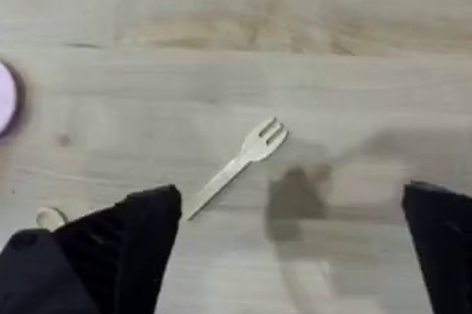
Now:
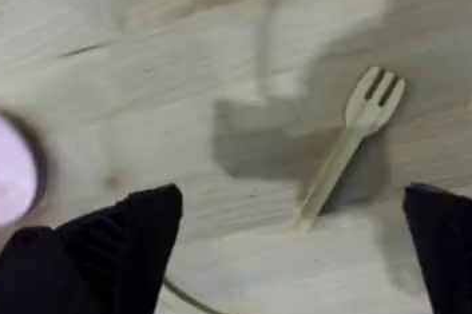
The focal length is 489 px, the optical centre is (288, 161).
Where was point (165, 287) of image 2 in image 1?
hidden
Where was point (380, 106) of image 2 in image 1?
[266, 144]
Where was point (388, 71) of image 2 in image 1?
[278, 122]
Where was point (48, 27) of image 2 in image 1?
[68, 23]
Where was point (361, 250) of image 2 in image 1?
[223, 246]
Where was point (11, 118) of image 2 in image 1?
[13, 73]
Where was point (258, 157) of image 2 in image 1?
[175, 154]
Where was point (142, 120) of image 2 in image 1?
[104, 104]
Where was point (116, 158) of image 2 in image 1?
[75, 124]
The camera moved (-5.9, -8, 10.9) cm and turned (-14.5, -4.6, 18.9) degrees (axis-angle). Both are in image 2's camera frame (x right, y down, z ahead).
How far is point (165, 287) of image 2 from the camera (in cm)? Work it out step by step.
Match in image 1: hidden, so can't triangulate
Depth by eye ~ 33.8 cm
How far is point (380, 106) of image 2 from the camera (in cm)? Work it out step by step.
Match in image 1: (266, 144)
Lens distortion: small
With the camera's turn undone = (266, 144) rotated by (14.5, 4.6, -18.9) degrees = (279, 21)
Shift in x = 279 - 380 = -101 px
Pixels from centre = 279 - 288 = -9 px
Depth = (focal length * move right - pixels from centre * move ahead) / shift = (489 * (-5.9) - (-9) * 10.9) / (-101) = (-2885.1 - (-98.1)) / (-101) = -2787 / (-101) = 27.6 cm
